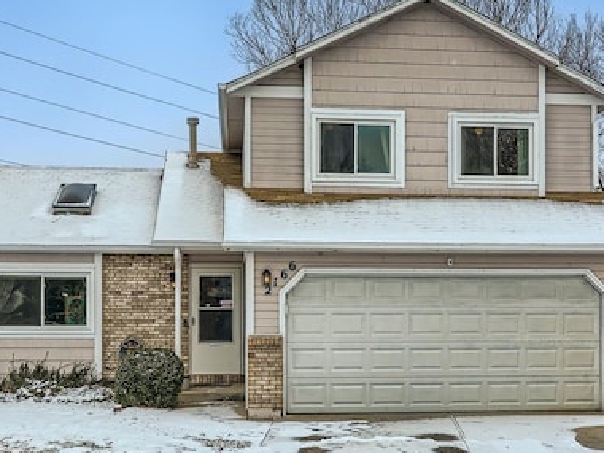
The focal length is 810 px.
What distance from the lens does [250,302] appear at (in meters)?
12.3

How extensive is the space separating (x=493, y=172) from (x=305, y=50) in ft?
12.3

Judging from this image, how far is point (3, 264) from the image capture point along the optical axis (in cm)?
1477

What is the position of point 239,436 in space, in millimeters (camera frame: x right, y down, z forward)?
(-846, 2833, 10912)

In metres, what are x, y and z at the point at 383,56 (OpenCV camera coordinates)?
(1.37, -2.84, 13.44)

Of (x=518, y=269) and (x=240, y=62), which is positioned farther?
(x=240, y=62)

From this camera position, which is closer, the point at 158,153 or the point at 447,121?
the point at 447,121

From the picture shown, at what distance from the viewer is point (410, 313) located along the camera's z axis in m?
12.7

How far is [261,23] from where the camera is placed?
95.9ft

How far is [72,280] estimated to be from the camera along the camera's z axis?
14.9 m

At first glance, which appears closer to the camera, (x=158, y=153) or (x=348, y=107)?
(x=348, y=107)

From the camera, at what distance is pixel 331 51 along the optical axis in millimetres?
13381

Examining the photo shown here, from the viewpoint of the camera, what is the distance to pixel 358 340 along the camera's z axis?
41.4 ft

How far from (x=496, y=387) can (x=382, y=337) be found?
6.50ft

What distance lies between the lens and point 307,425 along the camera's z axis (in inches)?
460

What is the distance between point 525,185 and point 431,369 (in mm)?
3549

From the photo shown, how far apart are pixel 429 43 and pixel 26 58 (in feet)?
60.9

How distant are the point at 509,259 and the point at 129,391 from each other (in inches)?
251

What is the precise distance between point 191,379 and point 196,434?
4168 millimetres

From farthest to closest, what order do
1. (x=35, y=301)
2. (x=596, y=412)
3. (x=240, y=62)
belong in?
(x=240, y=62) > (x=35, y=301) > (x=596, y=412)

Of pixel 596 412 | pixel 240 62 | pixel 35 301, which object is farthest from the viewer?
pixel 240 62

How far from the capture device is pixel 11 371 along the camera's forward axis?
14708 millimetres

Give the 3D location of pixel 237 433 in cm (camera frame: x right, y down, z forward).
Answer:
(-88, 284, 1112)
